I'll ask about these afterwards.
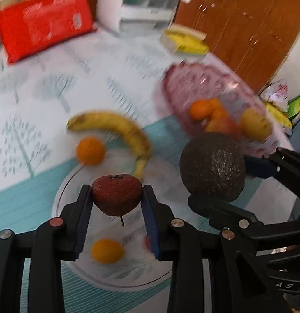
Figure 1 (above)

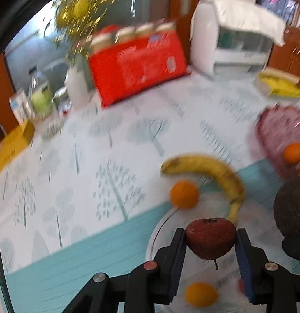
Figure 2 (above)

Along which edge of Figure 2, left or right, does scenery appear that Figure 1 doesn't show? left
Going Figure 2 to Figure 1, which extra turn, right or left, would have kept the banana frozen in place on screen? left
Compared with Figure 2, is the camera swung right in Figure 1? yes
